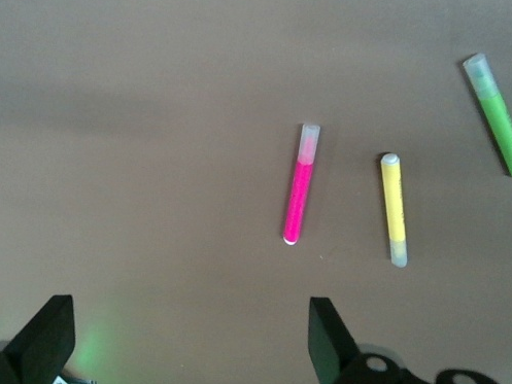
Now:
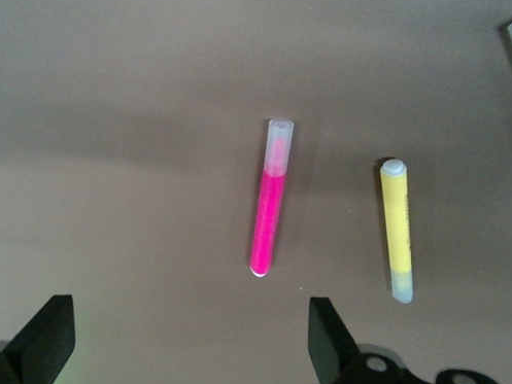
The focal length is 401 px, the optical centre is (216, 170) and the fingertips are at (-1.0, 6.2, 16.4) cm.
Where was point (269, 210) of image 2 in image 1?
[300, 191]
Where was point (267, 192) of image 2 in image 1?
[299, 178]
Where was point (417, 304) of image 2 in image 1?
[411, 267]
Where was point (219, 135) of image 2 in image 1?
[266, 134]
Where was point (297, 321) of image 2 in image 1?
[317, 287]
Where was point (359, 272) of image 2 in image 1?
[365, 242]
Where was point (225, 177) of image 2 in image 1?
[268, 166]
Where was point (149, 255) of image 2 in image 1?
[206, 228]
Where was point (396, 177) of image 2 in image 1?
[392, 166]
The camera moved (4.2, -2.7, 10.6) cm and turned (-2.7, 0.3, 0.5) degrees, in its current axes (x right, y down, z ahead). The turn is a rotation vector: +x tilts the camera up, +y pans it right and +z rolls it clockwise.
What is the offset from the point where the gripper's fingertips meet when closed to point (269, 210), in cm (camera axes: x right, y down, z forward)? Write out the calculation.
Same point in image 1: (300, 191)
Lens distortion: small
With the camera's turn undone = (300, 191) rotated by (2.7, -0.3, -0.5) degrees = (298, 171)
Shift in y = 171 - 210 = -39 px
Pixels from centre = 171 - 170 = 1 px
Depth = (focal length * move down - pixels from centre * move ahead) / shift = (401 * (-2.7) - 1 * 10.6) / (-39) = (-1082.7 - 10.6) / (-39) = -1093.3 / (-39) = 28.0 cm
Right of the camera = (x - centre x) * depth / focal length = (269 - 216) * 28.0 / 401 = 3.7 cm
Down from the camera = (y - centre y) * depth / focal length = (210 - 170) * 28.0 / 401 = 2.8 cm
Offset = (right, down, depth) - fingertips = (3.7, 2.8, 28.0) - (-1.0, 6.2, 16.4) = (4.7, -3.4, 11.6) cm
Between the fingers? no
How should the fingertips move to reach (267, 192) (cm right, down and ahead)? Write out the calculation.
Same point in image 1: (299, 178)
Lens distortion: small
With the camera's turn undone = (299, 178) rotated by (2.7, -0.3, -0.5) degrees = (297, 158)
Shift in y = 158 - 192 = -34 px
Pixels from centre = 158 - 170 = -12 px
Depth = (focal length * move down - pixels from centre * move ahead) / shift = (401 * (-2.7) - (-12) * 10.6) / (-34) = (-1082.7 - (-127.2)) / (-34) = -955.5 / (-34) = 28.1 cm
Right of the camera = (x - centre x) * depth / focal length = (267 - 216) * 28.1 / 401 = 3.6 cm
Down from the camera = (y - centre y) * depth / focal length = (192 - 170) * 28.1 / 401 = 1.5 cm
Offset = (right, down, depth) - fingertips = (3.6, 1.5, 28.1) - (-1.0, 6.2, 16.4) = (4.6, -4.7, 11.7) cm
Between the fingers? no
